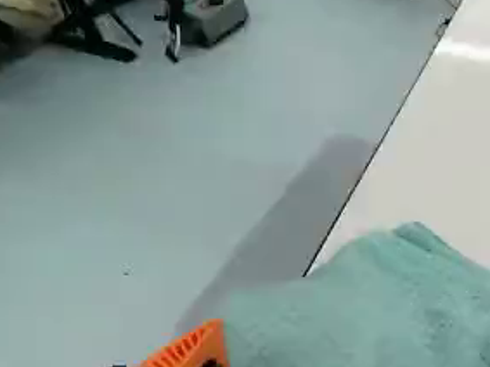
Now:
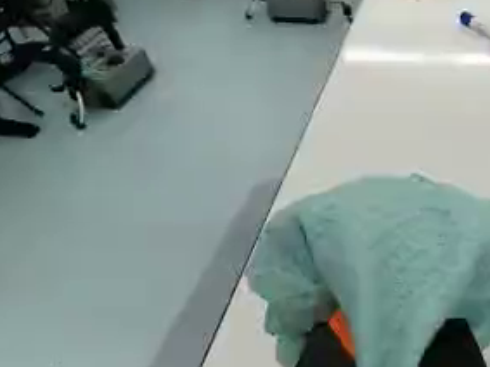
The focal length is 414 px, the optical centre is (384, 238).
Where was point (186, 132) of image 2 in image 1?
[270, 79]
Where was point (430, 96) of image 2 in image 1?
out of view
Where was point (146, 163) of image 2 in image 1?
[230, 101]
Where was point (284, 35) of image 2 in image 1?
[377, 2]
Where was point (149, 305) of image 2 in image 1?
[217, 229]
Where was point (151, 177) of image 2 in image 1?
[233, 114]
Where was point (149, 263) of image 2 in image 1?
[222, 192]
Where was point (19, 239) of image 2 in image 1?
[106, 151]
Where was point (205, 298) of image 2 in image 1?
[269, 232]
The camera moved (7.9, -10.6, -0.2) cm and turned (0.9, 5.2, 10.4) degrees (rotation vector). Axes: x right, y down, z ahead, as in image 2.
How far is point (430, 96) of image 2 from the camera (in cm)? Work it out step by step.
Match in image 1: out of view, so can't triangulate
Estimated depth: about 56.2 cm
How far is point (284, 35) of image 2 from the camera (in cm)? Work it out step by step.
Match in image 1: (377, 2)
Lens distortion: small
With the camera's turn undone = (377, 2) rotated by (-0.9, -5.2, -10.4) degrees = (298, 17)
Shift in y = 17 - 35 = -18 px
Pixels from centre = 17 - 238 = -221 px
Depth = (focal length * move down - pixels from centre * move ahead) / shift = (414 * (-10.6) - (-221) * (-0.2)) / (-18) = (-4388.4 - 44.2) / (-18) = -4432.6 / (-18) = 246.3 cm
